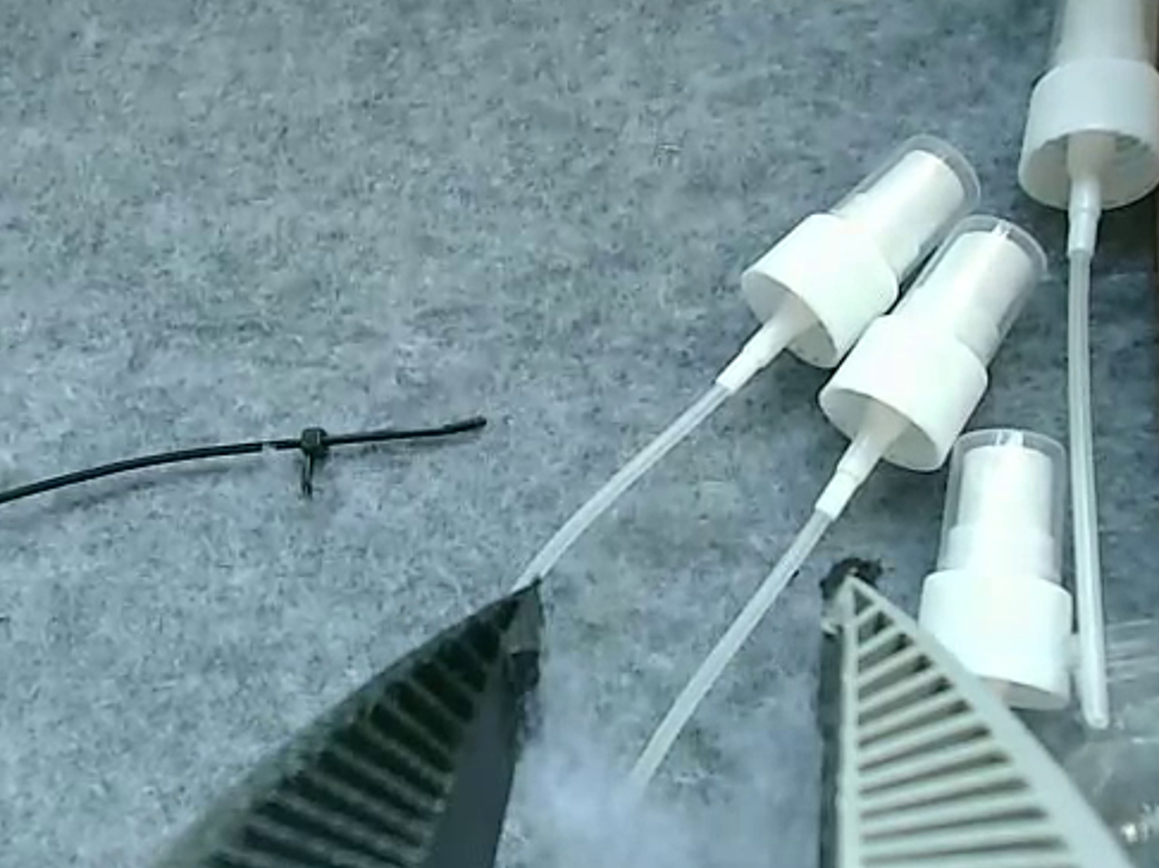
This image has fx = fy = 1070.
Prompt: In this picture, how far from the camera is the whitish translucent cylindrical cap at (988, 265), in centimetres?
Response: 18.2 cm

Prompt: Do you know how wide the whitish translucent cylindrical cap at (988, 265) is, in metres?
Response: 0.017 m

